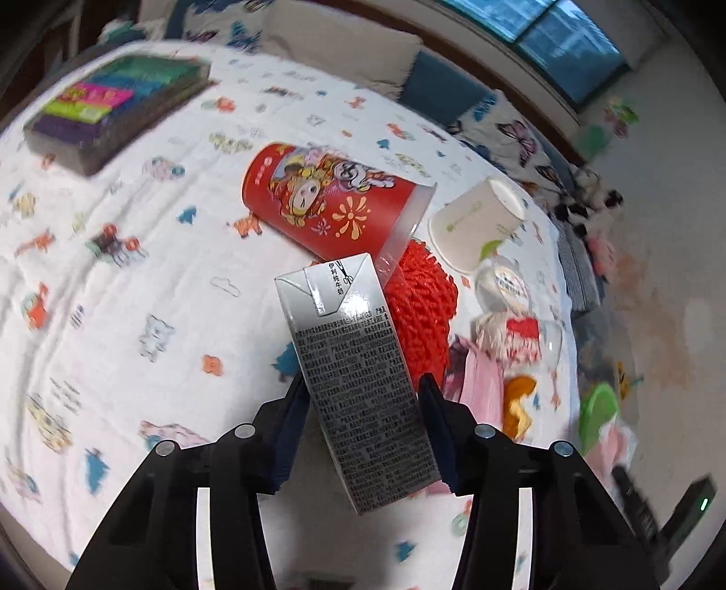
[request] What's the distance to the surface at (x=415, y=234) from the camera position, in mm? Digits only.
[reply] 260
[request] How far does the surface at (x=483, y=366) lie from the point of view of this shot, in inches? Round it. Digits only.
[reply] 8
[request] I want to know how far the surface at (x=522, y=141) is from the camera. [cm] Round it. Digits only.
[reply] 84
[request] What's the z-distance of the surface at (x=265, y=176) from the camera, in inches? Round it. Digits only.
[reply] 6
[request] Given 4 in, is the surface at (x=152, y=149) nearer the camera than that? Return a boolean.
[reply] False
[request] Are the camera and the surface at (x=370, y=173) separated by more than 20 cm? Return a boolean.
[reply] False
